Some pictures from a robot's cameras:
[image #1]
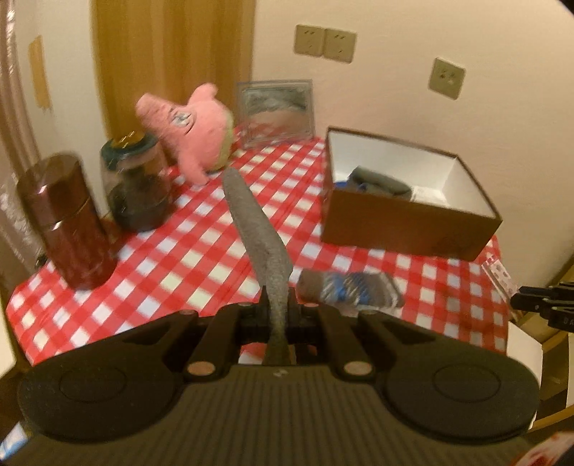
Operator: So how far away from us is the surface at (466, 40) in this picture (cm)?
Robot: 40.2
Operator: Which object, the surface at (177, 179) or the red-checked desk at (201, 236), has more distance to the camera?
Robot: surface at (177, 179)
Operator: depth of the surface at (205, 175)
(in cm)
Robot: 58.2
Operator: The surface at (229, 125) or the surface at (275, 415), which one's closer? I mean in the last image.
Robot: surface at (275, 415)
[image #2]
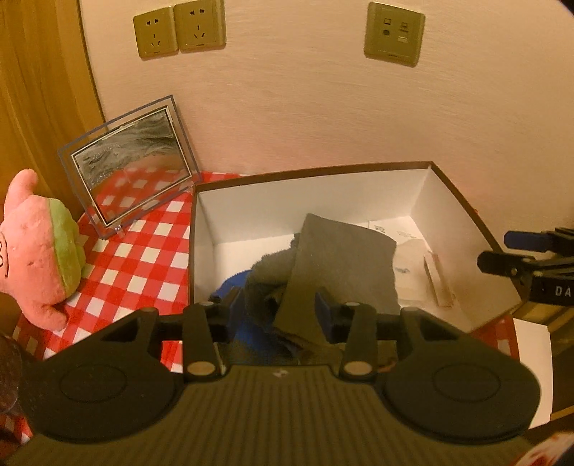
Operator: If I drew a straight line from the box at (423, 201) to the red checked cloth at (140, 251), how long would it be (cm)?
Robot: 45.7
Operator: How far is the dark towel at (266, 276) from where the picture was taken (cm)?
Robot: 27.6
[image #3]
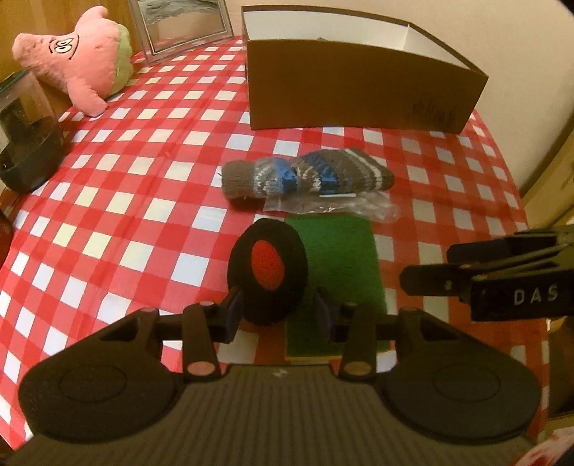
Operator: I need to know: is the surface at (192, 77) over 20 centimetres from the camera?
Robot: yes
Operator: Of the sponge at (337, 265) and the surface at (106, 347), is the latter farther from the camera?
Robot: no
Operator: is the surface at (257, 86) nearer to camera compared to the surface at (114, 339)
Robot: no
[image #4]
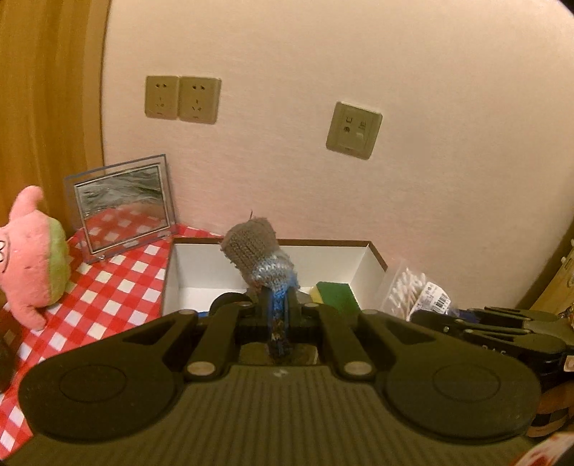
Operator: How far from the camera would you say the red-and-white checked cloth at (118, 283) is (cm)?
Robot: 42.1
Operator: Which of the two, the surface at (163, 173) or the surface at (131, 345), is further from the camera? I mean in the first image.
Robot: surface at (163, 173)
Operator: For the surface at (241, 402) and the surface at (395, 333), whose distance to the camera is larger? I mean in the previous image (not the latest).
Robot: surface at (395, 333)
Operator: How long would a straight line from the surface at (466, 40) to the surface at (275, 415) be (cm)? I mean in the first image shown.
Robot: 75.9
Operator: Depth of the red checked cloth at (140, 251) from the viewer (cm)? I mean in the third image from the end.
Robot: 38.3
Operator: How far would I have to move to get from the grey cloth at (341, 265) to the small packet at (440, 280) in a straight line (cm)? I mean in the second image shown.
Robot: 16.2
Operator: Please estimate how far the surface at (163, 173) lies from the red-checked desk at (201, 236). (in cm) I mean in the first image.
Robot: 12.9
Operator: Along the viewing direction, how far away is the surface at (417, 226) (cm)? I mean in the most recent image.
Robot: 51.2
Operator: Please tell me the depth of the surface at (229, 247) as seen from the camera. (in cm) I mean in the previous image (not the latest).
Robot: 22.7
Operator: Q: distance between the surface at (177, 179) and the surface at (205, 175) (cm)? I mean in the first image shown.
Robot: 6.5
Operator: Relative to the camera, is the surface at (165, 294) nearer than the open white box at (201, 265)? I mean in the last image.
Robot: yes
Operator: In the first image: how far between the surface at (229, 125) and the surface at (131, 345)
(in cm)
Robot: 54.7
